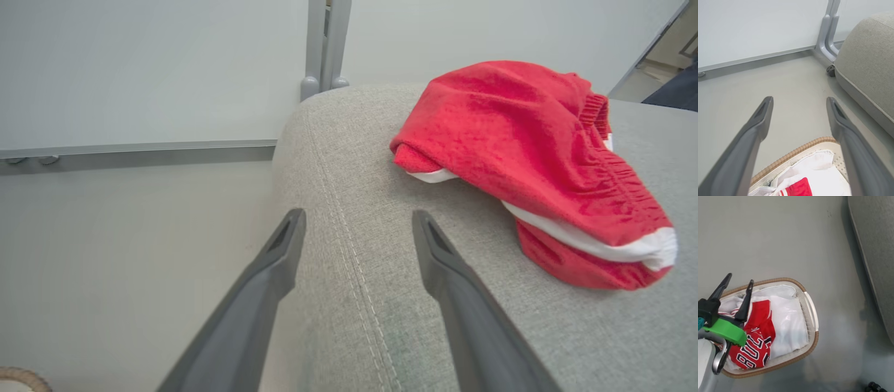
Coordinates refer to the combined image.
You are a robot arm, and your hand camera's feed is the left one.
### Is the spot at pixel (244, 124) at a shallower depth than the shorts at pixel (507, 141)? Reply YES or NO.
NO

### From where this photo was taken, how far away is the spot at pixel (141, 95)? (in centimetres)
~50.5cm

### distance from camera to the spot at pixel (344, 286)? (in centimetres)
~17.6cm

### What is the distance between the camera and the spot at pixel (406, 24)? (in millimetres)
~550mm

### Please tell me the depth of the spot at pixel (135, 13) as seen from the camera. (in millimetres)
~414mm

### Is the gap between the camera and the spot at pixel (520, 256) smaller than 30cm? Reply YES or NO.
YES

